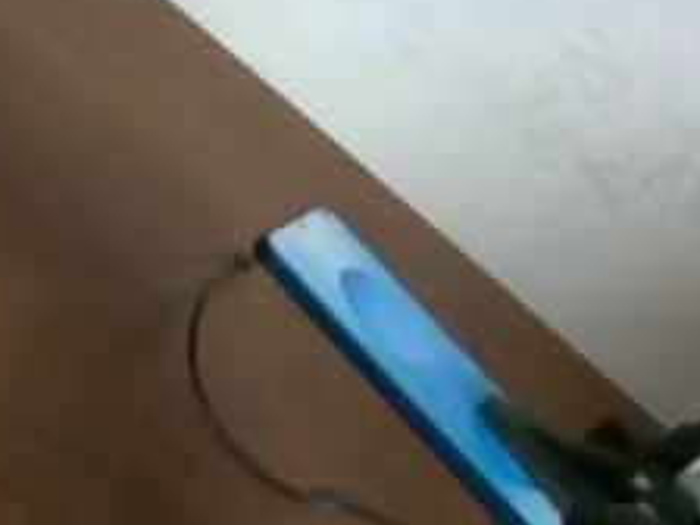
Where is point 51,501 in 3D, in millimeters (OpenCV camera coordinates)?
(-134, 109, 449)

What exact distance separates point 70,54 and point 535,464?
0.370 meters

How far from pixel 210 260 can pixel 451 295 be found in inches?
12.11

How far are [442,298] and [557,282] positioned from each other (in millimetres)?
156

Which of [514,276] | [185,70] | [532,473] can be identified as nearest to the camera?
[532,473]

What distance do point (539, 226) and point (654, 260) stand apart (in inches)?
4.36

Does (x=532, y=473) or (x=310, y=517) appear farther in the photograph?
(x=310, y=517)

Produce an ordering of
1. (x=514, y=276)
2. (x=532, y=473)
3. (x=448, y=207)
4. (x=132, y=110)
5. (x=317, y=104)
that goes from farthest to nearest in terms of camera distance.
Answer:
(x=514, y=276)
(x=448, y=207)
(x=317, y=104)
(x=132, y=110)
(x=532, y=473)

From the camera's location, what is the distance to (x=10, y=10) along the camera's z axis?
0.570 metres

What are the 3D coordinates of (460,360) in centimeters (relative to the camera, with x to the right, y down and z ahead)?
(4.0, 3.7, 41.6)

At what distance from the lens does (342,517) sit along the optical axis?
629mm

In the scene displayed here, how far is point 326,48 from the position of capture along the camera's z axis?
0.765 m

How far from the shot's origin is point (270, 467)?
592mm

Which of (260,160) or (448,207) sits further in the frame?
(448,207)

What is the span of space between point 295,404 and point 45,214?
8.02 inches

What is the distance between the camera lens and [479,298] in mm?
931

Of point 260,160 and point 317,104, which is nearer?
point 260,160

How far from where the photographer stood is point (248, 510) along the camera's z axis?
1.839 ft

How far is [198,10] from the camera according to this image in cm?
73.0

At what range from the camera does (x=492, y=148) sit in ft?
2.788

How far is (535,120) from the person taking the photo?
82.8 cm

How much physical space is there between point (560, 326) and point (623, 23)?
0.358m

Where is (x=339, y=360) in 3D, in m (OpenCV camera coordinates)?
(-0.010, 0.065, 0.701)
